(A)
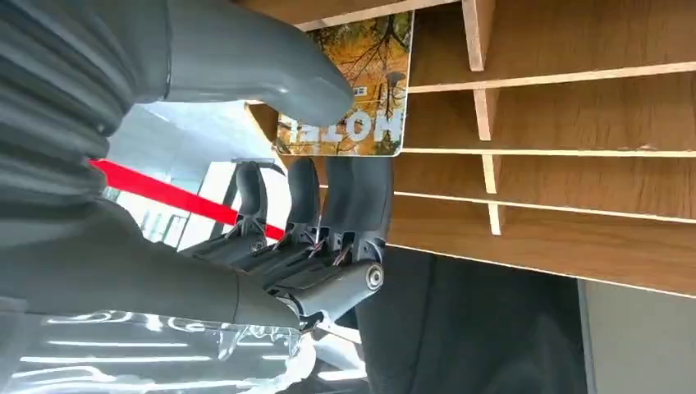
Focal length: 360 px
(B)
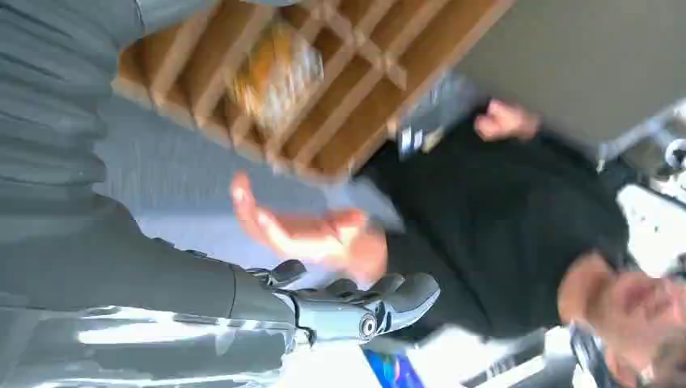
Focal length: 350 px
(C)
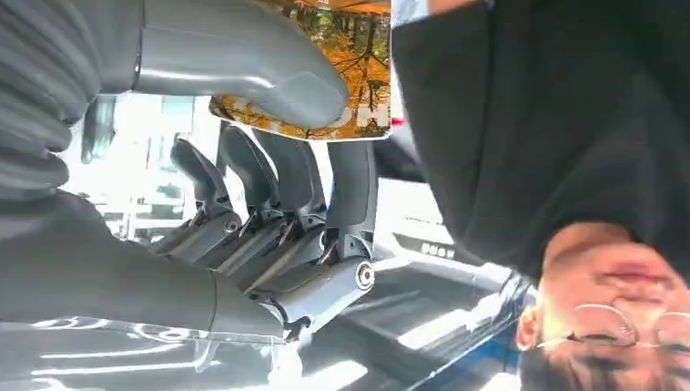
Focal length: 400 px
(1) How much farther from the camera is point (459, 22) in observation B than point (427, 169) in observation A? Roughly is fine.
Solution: 6 centimetres.
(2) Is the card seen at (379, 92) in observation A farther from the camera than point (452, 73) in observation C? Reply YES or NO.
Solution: NO.
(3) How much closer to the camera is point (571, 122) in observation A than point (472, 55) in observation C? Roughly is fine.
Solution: 38 centimetres.
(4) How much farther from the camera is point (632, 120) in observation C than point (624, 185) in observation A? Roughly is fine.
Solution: 33 centimetres.
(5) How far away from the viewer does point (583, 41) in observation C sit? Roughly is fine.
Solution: 46 centimetres.
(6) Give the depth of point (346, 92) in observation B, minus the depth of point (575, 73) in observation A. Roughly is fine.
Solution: 15 centimetres.
